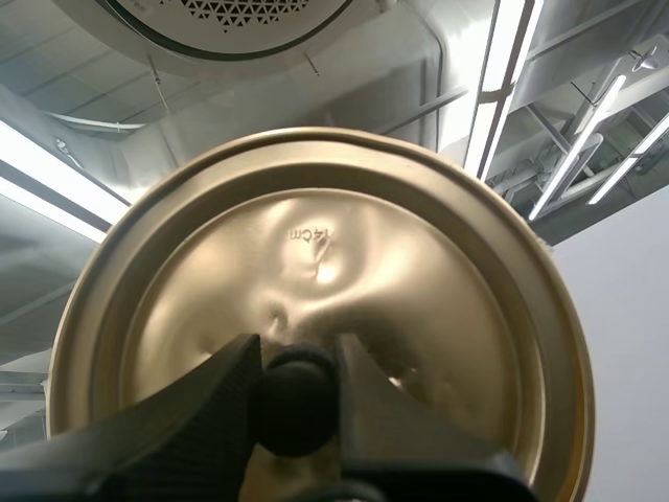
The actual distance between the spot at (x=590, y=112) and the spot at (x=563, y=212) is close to one hundred thirty-nine centimetres.
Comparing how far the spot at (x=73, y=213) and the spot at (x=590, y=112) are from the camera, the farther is the spot at (x=590, y=112).
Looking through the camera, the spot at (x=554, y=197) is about three hundred seventy-one centimetres away.
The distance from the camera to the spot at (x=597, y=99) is two hundred seventy-nine centimetres.
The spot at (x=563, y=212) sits four hundred three centimetres from the camera.
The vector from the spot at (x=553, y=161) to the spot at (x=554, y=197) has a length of thirty-four centimetres.
